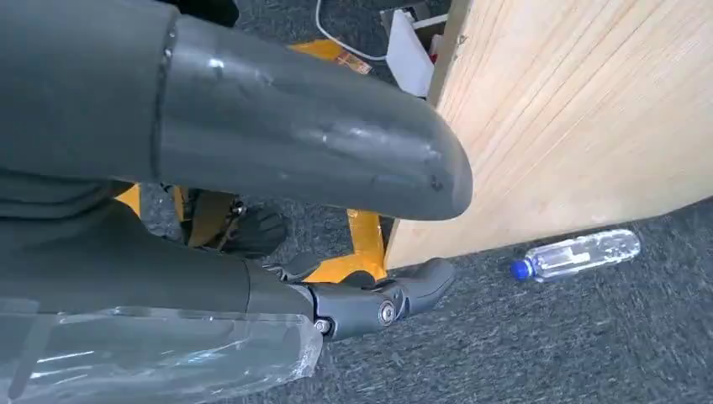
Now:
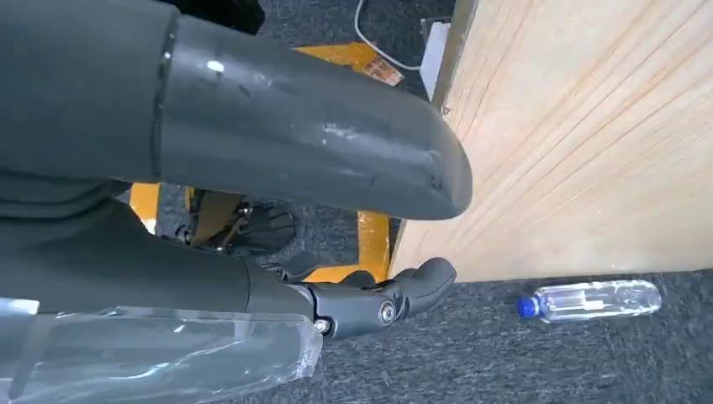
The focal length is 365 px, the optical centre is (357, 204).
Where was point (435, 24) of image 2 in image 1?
[396, 14]
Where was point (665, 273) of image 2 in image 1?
[639, 220]
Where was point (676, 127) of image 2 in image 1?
[655, 41]
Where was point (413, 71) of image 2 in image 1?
[379, 62]
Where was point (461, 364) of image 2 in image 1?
[467, 334]
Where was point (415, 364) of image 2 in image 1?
[423, 341]
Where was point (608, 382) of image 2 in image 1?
[603, 328]
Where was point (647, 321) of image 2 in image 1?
[630, 266]
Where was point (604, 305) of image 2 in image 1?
[589, 256]
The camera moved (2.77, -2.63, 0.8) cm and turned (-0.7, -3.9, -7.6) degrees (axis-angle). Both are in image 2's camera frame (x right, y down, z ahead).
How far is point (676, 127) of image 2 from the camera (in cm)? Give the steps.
Match in image 1: (655, 41)
Lens distortion: small
Corrected for the turn = (655, 41) rotated by (0.7, 3.9, 7.6) degrees = (722, 71)
Parallax in y = 71 - 127 = -56 px
Pixels from centre = 71 - 204 = -133 px
Depth = (focal length · move down - pixels from centre · move ahead) / parallax = (365 · (-2.63) - (-133) · 0.8) / (-56) = (-959.95 - (-106.4)) / (-56) = -853.55 / (-56) = 15.2 cm
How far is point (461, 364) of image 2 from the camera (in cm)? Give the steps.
Match in image 1: (467, 334)
Lens distortion: small
Corrected for the turn = (467, 334) rotated by (0.7, 3.9, 7.6) degrees = (476, 347)
Parallax in y = 347 - 364 = -17 px
Pixels from centre = 347 - 204 = 143 px
Depth = (focal length · move down - pixels from centre · move ahead) / parallax = (365 · (-2.63) - 143 · 0.8) / (-17) = (-959.95 - 114.4) / (-17) = -1074.35 / (-17) = 63.2 cm
